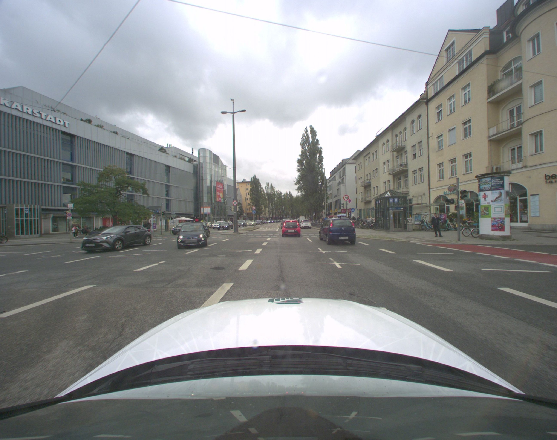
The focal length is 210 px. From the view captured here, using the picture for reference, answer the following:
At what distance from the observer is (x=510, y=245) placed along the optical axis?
10.3 metres

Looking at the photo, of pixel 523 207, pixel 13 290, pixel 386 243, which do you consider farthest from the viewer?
pixel 523 207

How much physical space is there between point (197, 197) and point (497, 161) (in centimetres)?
7254

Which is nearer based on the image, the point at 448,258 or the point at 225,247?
the point at 448,258

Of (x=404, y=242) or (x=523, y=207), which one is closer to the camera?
(x=404, y=242)

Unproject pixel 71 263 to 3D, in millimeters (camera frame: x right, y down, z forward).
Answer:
(-8777, 1813, 8660)

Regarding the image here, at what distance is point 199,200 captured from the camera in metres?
69.9

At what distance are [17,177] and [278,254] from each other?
45665 millimetres

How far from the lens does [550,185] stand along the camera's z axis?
15.6 meters

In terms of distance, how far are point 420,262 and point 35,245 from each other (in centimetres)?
2935

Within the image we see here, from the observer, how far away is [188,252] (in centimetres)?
1036

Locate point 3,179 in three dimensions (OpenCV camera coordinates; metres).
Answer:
(-39.38, -5.49, 29.40)

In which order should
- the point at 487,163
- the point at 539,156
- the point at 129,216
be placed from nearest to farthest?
the point at 539,156 < the point at 487,163 < the point at 129,216

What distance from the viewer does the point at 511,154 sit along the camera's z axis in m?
19.9

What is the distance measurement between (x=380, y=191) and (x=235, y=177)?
3320 cm

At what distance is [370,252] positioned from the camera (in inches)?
360

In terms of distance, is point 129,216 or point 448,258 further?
point 129,216

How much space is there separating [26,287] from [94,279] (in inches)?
54.4

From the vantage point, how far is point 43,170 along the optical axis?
110 ft

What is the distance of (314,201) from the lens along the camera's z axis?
2721 inches

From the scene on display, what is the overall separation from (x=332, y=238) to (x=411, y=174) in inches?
1153

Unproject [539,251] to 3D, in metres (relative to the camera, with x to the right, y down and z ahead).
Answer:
(10.81, 1.35, 8.77)

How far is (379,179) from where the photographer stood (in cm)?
4464
